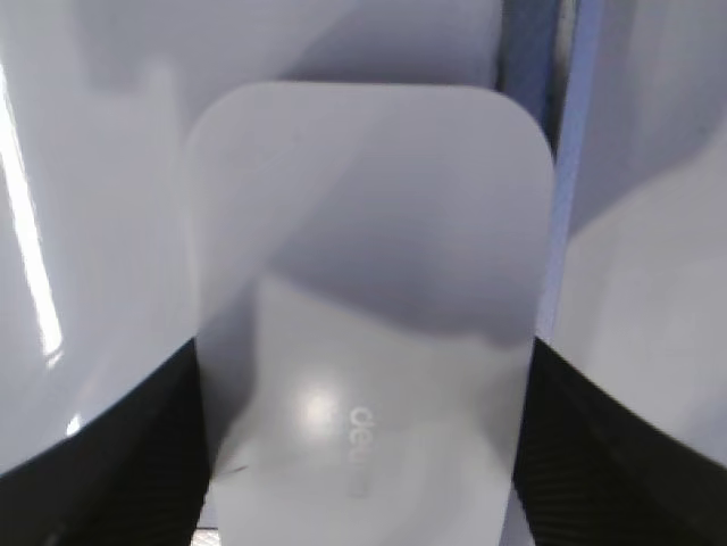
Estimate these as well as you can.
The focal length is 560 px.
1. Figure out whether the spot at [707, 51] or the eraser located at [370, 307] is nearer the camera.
The eraser located at [370, 307].
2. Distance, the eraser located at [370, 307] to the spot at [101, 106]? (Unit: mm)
74 millimetres.
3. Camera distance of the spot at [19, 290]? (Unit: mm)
140 millimetres.
